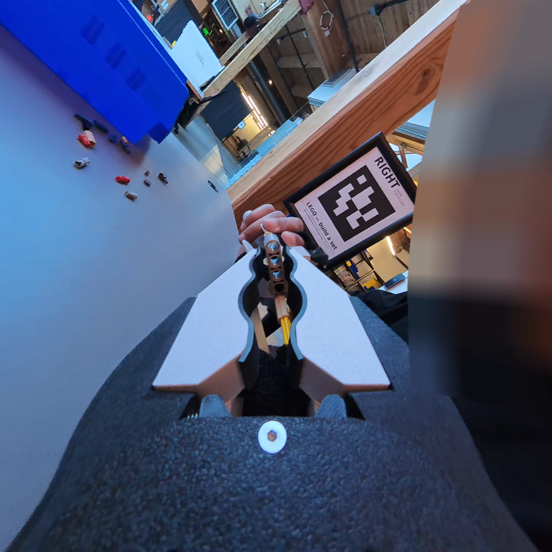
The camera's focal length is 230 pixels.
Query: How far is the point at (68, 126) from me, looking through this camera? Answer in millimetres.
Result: 216
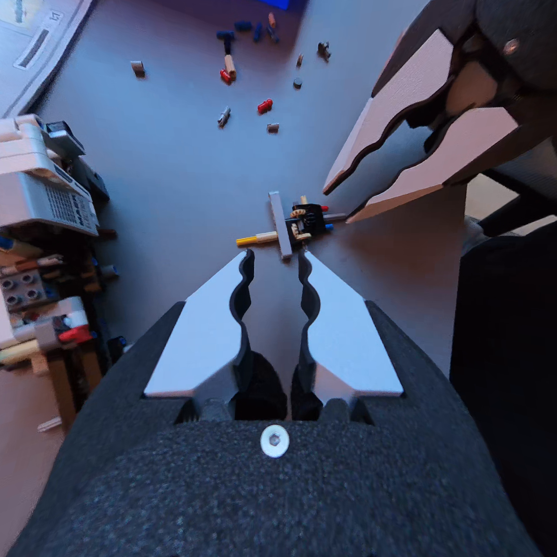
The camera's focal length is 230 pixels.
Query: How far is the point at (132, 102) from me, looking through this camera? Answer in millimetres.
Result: 189
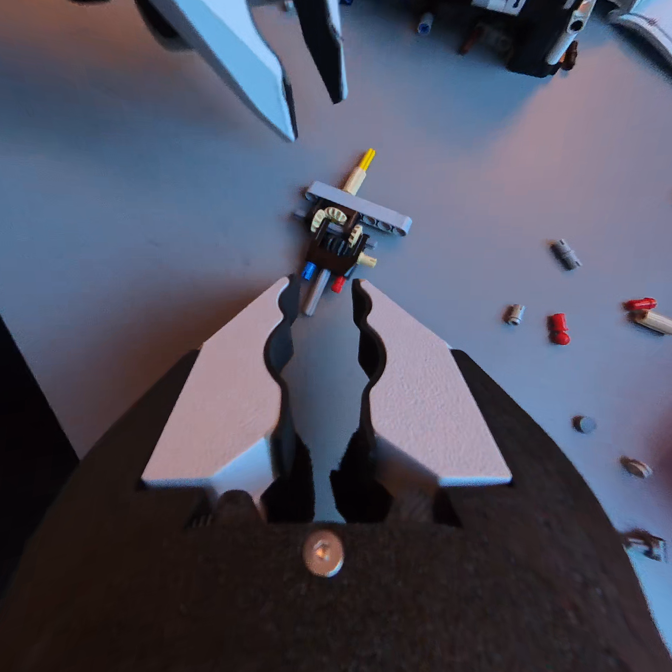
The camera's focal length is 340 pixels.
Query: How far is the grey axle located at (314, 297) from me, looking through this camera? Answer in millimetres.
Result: 163
